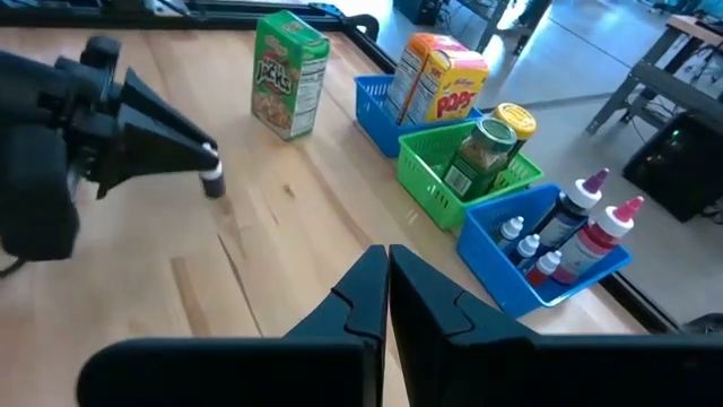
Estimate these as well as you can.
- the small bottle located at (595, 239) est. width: 3.1cm
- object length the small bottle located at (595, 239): 11.5cm
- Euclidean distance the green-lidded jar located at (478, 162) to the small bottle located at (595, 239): 13.2cm
